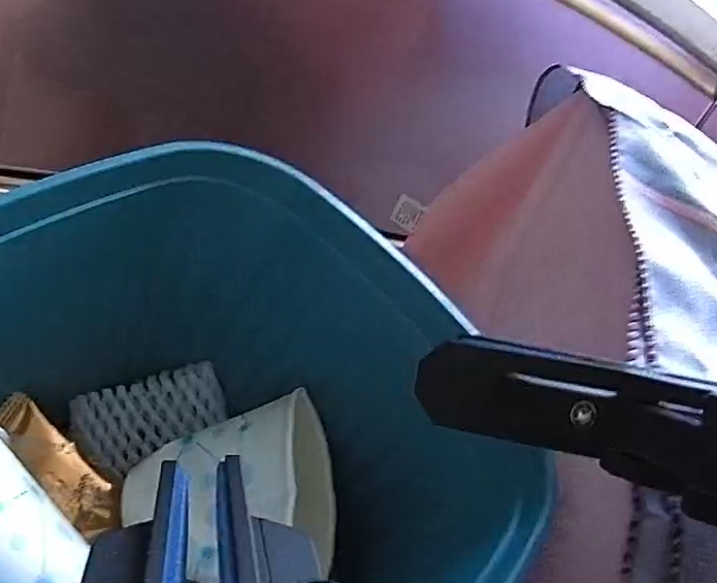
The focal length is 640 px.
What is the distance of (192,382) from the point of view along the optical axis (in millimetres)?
245

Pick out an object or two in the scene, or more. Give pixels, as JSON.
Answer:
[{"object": "teal bin", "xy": [463, 527]}]

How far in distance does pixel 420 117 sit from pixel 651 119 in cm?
23.3

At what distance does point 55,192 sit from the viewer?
0.571 ft

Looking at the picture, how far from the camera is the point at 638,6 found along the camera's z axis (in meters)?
0.48

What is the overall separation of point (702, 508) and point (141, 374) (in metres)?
0.21

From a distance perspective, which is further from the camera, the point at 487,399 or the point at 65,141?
the point at 65,141

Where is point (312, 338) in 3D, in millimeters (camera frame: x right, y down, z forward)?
(-17, 18, 235)

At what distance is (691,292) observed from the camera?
20.1 cm

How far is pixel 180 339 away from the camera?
23.9cm

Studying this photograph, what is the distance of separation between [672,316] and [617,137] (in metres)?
0.10

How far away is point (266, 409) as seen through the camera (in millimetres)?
243

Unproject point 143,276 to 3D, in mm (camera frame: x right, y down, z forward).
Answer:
(-76, -6, 215)

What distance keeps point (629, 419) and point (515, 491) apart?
76 mm

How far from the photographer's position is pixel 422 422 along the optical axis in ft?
0.73

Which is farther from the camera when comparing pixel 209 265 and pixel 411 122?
pixel 411 122

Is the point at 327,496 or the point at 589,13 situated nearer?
the point at 327,496

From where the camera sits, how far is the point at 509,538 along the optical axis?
6.81 inches
